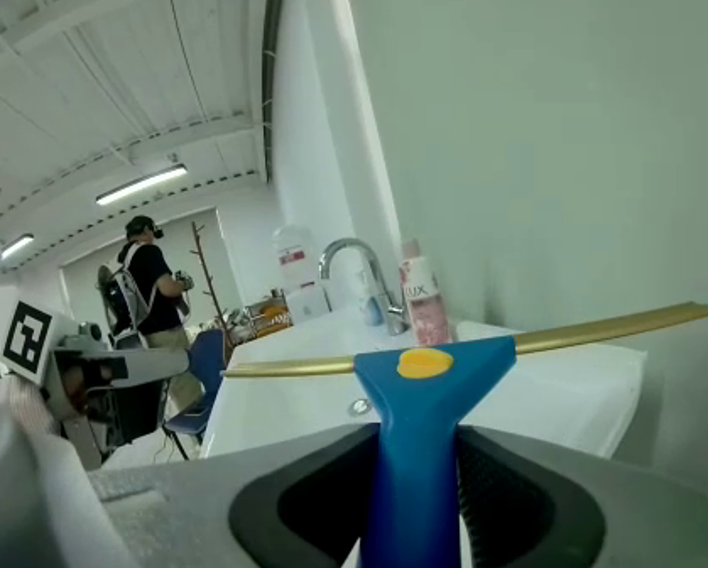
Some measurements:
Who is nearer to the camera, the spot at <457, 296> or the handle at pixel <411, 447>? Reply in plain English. Checking the spot at <457, 296> against the handle at pixel <411, 447>, the one with less depth is the handle at pixel <411, 447>.
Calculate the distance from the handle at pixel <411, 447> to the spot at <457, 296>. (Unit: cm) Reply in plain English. As the crow flies, the handle at pixel <411, 447> to the spot at <457, 296> is 64.0 cm.
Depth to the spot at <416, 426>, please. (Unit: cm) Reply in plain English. In this image, the depth of the spot at <416, 426> is roughly 9.0 cm.
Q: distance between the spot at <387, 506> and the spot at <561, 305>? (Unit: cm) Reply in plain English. As the crow flies, the spot at <387, 506> to the spot at <561, 305> is 46.1 cm.
